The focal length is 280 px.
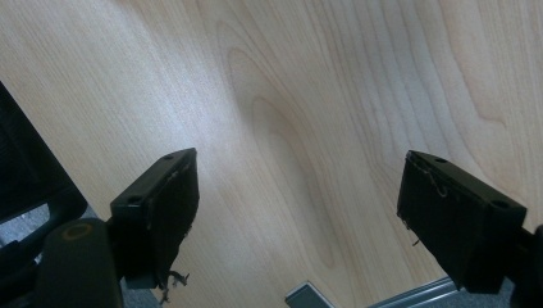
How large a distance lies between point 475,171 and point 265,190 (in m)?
0.14

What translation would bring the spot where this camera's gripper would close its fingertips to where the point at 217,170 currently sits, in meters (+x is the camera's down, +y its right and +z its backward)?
(0.004, -0.042, -0.061)

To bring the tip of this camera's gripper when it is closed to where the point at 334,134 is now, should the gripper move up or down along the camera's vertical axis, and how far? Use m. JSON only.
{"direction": "up", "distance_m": 0.018}

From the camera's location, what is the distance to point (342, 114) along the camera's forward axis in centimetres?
16.6

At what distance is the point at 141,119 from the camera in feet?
0.54

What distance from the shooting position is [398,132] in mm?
170

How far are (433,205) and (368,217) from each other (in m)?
0.11

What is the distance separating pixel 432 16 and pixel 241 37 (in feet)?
0.35

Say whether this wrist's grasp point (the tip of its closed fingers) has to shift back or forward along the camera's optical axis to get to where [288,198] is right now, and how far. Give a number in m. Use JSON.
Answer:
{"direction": "forward", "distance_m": 0.067}

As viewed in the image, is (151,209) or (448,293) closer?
(151,209)

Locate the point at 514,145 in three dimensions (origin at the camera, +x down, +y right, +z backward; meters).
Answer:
(-0.005, 0.153, -0.174)

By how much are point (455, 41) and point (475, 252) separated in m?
0.14

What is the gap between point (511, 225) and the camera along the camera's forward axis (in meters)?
0.06

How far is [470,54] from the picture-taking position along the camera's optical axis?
0.16 meters

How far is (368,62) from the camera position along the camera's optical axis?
15.8 centimetres

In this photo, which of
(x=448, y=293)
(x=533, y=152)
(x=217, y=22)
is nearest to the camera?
(x=217, y=22)

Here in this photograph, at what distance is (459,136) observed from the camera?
0.17 m

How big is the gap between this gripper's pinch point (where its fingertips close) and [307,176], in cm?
6.6

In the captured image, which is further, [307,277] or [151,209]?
[307,277]

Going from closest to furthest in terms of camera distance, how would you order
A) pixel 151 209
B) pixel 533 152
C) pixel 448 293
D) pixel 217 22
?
pixel 151 209 → pixel 217 22 → pixel 533 152 → pixel 448 293

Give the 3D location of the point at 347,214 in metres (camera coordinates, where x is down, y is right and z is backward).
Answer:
(0.040, 0.051, -0.184)

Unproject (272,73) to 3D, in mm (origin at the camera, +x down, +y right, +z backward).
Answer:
(-46, 1, -159)

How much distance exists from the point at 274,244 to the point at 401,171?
9.6cm

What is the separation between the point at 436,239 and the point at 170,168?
0.268 feet

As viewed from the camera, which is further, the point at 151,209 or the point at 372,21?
the point at 372,21

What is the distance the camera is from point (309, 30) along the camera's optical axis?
15.3 cm

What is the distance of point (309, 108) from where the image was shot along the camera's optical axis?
16.5 cm
